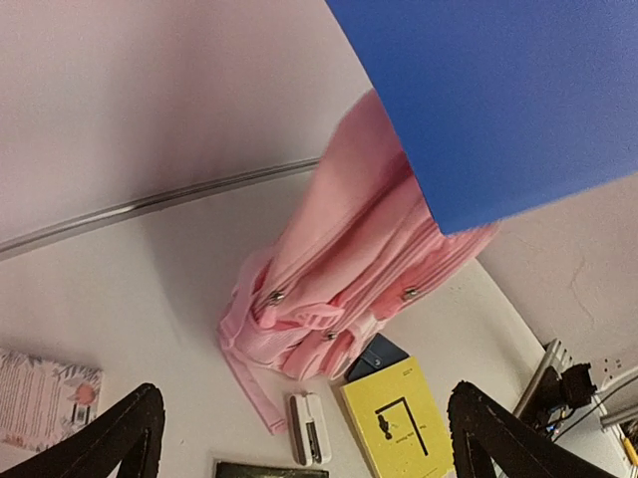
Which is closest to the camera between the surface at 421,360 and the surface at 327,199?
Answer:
the surface at 327,199
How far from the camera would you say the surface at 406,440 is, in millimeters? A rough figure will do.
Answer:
439 mm
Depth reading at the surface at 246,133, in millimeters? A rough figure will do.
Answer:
636 mm
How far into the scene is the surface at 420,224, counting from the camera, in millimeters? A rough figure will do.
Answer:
238 mm
